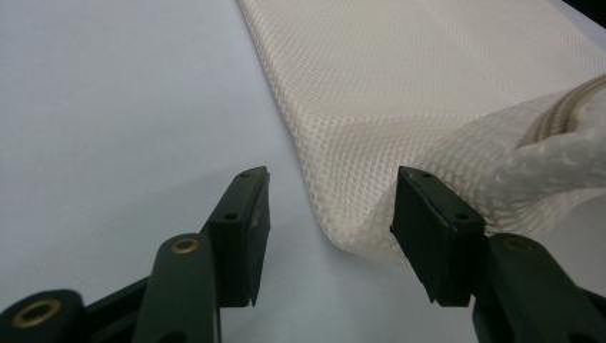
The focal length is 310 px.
Estimate the camera's range to pixel (253, 70).
A. 33.4 cm B. 19.5 cm C. 11.4 cm
Answer:
B. 19.5 cm
Can you tell how far pixel (389, 267) is from the camera?
A. 21.1 cm B. 14.6 cm C. 43.8 cm D. 30.4 cm
Answer:
B. 14.6 cm
Depth-wise, which is further back, pixel (250, 117) or pixel (419, 327)?
A. pixel (419, 327) B. pixel (250, 117)
Answer:
B. pixel (250, 117)
